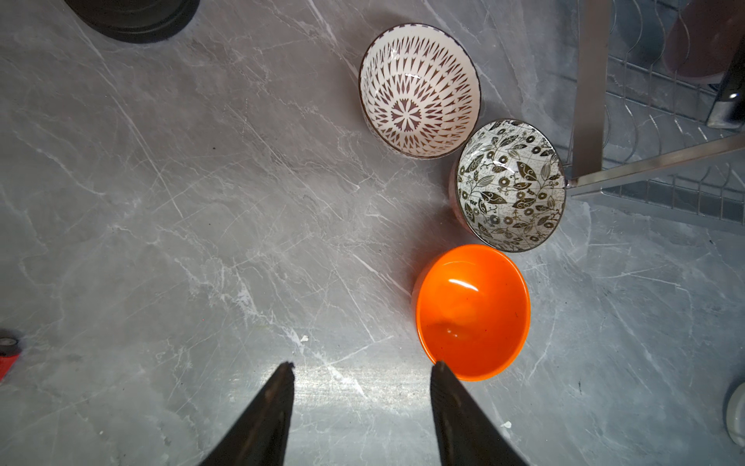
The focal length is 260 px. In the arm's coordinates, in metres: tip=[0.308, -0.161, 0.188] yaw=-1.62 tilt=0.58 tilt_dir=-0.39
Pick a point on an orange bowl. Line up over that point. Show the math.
Orange bowl: pixel (472, 311)
Spot straight below the gripper: (328, 296)
Error right in the picture ≈ 0.145 m
Error up in the picture ≈ -0.017 m
Picture right, in the arm's axes = (cos(yaw), sin(yaw)) = (cos(-1.62), sin(-1.62)) = (-0.049, -0.999)
Picture up, in the arm's axes = (-sin(yaw), cos(yaw)) = (0.999, -0.049)
Move = error right · picture right + error up · picture up = 0.145 · (-0.049, -0.999) + (-0.017) · (0.999, -0.049) = (-0.024, -0.144) m
Goal = tip + move = (0.308, -0.161) + (-0.024, -0.144) = (0.284, -0.305) m
Distance to move = √((-0.024)² + (-0.144)²) = 0.146 m
Lined up before moving (within 0.02 m)? 0.146 ≥ 0.02, so no
